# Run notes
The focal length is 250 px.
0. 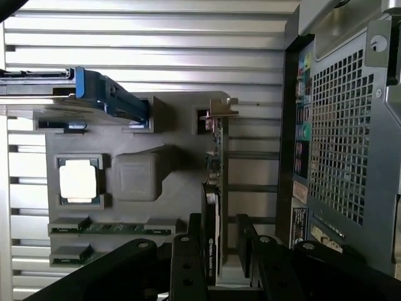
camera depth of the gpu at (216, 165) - 8.7 inches
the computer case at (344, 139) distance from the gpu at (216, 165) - 4.0 inches
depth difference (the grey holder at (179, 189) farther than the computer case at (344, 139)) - 4.7 inches
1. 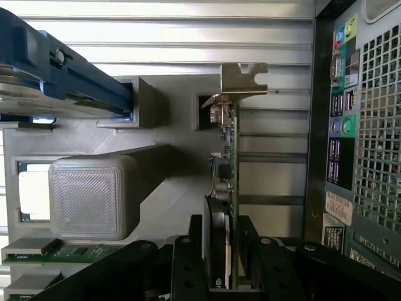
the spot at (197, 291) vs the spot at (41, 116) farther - the spot at (41, 116)
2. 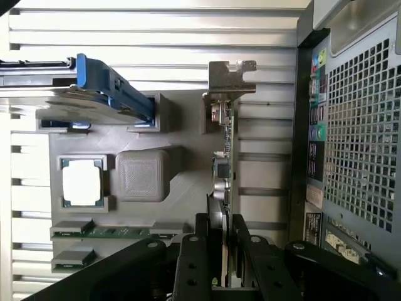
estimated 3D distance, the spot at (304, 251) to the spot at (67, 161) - 10.3 inches
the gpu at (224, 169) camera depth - 6.0 inches
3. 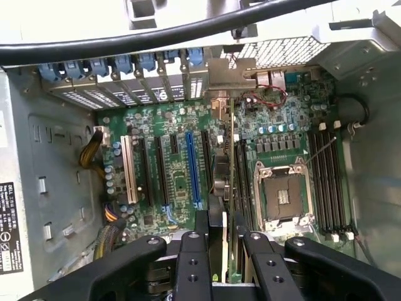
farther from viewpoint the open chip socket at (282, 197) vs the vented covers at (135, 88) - the open chip socket
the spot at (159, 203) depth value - 12.8 inches
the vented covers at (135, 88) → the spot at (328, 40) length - 6.9 inches
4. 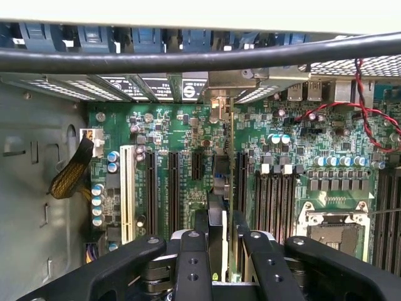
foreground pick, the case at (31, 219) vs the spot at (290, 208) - the case at (31, 219)
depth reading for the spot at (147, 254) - 3.8 inches
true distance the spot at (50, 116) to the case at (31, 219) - 2.7 inches
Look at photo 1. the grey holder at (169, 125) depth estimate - 8.7 inches
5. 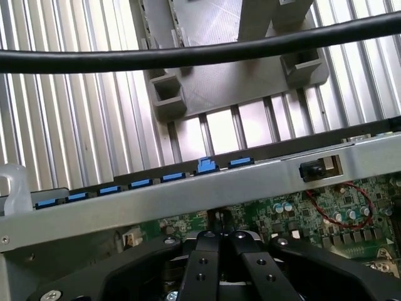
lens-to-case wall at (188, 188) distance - 4.8 inches
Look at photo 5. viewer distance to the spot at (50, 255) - 6.5 inches
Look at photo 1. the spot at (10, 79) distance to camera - 3.6 inches
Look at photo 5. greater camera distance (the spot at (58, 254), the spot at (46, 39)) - the spot at (46, 39)
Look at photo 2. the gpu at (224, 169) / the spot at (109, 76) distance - 3.3 inches
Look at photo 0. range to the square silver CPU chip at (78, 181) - 11.0 inches
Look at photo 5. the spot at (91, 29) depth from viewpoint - 12.6 inches
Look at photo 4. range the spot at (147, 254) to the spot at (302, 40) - 4.2 inches
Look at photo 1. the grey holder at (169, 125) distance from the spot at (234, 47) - 3.6 inches
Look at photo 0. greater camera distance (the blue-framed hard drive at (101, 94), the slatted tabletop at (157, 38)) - the slatted tabletop
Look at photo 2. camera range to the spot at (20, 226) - 11.8 inches
